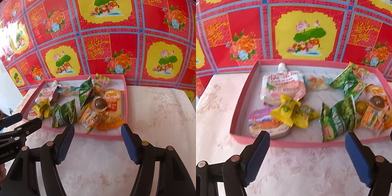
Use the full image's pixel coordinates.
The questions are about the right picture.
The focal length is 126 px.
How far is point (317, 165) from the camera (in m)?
0.150
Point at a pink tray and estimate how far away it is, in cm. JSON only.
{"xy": [238, 116], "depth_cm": 16.3}
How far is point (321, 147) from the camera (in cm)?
16.6
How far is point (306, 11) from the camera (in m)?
0.174
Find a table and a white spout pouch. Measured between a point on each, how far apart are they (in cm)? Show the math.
Table: at (301, 185), depth: about 13.0 cm
White spout pouch: at (283, 87), depth: about 19.2 cm
Difference across the image: about 13.0 cm
Depth difference = 19.2 - 13.0 = 6.2 cm
Distance = sqrt(difference across the image^2 + depth difference^2) = sqrt(13.0^2 + 6.2^2) = 14.4 cm
